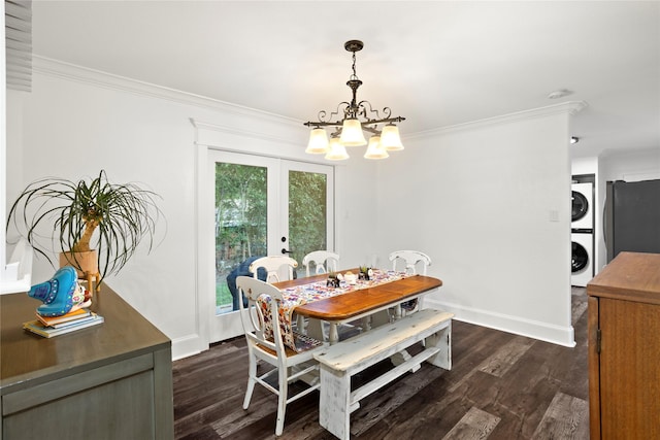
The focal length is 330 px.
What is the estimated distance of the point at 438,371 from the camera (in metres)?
2.63

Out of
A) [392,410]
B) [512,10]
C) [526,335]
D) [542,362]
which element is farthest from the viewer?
[526,335]

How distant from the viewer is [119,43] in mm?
2023

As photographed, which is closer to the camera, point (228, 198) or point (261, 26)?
point (261, 26)

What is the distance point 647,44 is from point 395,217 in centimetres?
296

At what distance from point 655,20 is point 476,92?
1.18 meters

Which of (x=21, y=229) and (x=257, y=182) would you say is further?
(x=257, y=182)

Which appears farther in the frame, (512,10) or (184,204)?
(184,204)

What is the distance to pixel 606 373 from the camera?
894 mm

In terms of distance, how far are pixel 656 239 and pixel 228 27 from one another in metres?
3.82

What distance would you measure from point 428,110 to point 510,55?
1196 millimetres

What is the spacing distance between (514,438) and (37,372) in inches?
87.8

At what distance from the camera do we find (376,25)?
179 centimetres

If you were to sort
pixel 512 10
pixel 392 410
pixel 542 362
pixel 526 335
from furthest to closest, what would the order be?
pixel 526 335, pixel 542 362, pixel 392 410, pixel 512 10

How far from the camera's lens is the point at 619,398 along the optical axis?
880 mm

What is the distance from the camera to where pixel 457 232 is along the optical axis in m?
3.97

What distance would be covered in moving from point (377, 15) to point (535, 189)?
8.59ft

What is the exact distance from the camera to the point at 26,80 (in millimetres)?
1900

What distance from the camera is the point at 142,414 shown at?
38.3 inches

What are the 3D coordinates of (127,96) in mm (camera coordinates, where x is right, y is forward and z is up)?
(-1610, 2598, 983)

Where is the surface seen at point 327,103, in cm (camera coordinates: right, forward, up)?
(-2, 310, 110)

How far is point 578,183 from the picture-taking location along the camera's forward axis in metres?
5.55

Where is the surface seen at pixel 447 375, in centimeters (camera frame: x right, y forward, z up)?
(92, 256, -122)
